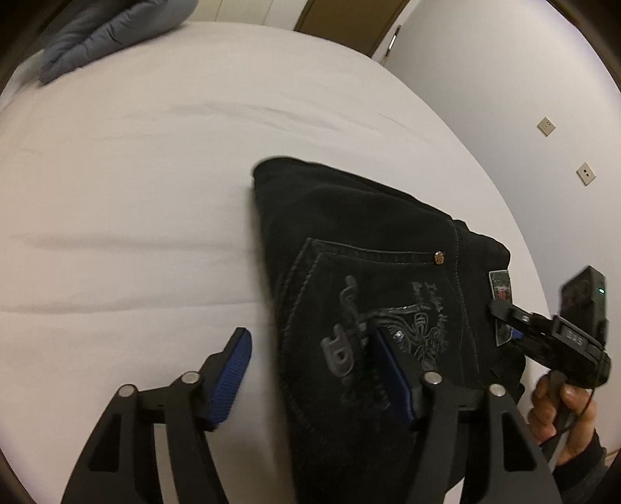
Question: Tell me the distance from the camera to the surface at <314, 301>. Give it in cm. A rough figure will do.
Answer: 12

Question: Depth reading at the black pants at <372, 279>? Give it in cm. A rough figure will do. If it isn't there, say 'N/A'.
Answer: 13

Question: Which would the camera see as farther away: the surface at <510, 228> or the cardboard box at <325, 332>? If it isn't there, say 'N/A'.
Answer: N/A

